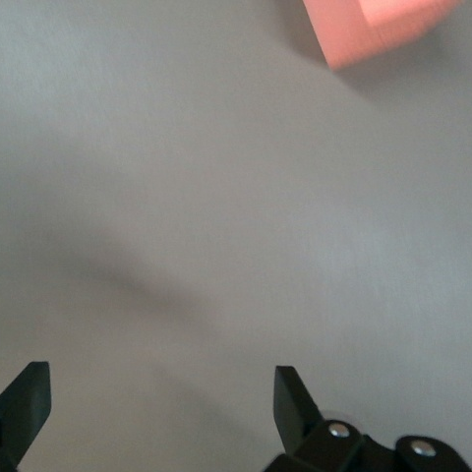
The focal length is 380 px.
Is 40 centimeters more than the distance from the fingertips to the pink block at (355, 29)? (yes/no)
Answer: Yes
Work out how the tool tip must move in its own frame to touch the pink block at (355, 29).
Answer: 9.8 centimeters right / 16.8 centimeters up / 4.8 centimeters forward
